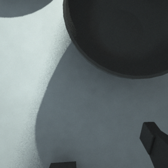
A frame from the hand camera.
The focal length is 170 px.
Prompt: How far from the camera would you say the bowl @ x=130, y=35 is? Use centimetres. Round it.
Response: Roughly 23cm

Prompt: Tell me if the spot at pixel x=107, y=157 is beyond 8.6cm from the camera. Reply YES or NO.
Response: YES

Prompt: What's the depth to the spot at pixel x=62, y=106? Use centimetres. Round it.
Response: Roughly 21cm

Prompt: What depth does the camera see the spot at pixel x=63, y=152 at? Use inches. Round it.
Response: Roughly 8in

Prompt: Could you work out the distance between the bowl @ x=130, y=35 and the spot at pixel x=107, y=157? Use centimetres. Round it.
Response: Roughly 16cm

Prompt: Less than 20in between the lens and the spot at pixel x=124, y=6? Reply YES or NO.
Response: YES

